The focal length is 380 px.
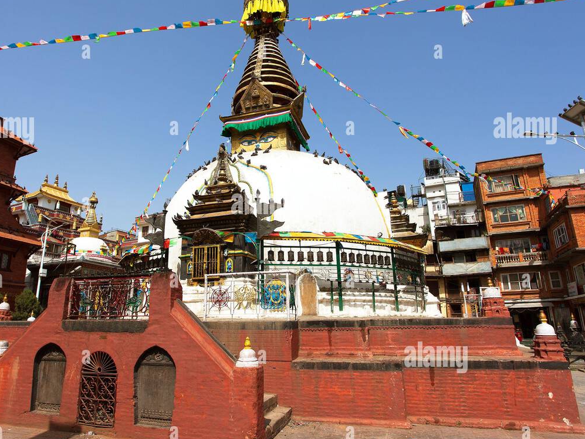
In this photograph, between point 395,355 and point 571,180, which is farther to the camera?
point 571,180

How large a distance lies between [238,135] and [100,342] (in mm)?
19315

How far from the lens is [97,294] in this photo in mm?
7831

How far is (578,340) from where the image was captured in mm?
21884

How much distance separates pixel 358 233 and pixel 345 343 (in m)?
8.47

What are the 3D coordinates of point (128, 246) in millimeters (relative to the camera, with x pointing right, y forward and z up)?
(-19639, 43372, -3264)

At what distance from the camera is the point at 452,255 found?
38.8 m

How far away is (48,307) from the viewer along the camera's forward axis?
25.9 feet

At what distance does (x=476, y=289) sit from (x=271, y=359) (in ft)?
119

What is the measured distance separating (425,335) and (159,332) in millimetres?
5987

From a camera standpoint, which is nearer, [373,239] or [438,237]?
[373,239]

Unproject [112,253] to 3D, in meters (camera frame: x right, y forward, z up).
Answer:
(-21.62, 43.53, -4.06)

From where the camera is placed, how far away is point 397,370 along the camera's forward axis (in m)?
7.90

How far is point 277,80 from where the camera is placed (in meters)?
26.3

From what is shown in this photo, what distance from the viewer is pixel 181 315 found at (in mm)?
7072

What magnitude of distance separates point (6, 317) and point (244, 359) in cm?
1121

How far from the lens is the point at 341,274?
14.0 m

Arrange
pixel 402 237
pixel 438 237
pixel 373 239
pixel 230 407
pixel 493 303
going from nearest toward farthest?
pixel 230 407, pixel 493 303, pixel 373 239, pixel 402 237, pixel 438 237

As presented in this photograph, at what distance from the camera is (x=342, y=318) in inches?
366

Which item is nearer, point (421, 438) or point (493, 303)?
point (421, 438)

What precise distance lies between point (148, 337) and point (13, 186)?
2437cm

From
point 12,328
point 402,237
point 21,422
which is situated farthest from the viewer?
point 402,237

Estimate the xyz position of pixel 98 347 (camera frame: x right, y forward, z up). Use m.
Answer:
(-3.96, 7.29, -2.60)
